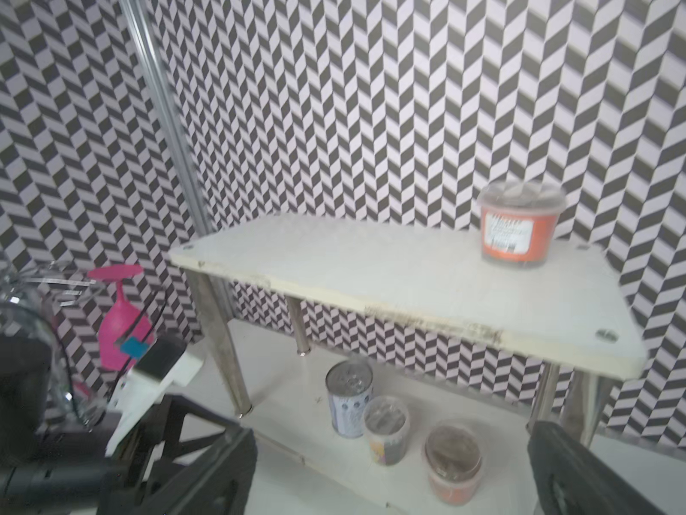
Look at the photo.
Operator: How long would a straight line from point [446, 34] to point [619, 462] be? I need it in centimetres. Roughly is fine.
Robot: Approximately 67 cm.
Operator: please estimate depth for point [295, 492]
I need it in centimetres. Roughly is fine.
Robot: Approximately 44 cm.
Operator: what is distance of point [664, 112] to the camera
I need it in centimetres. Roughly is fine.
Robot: Approximately 31 cm.
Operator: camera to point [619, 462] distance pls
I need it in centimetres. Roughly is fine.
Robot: Approximately 40 cm.
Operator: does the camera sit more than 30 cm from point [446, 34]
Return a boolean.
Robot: True
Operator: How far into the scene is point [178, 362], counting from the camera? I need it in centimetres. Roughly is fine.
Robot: Approximately 27 cm.
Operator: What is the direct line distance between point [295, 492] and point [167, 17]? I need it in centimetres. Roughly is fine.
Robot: Approximately 86 cm.
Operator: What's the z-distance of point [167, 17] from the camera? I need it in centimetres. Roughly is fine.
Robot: Approximately 64 cm.
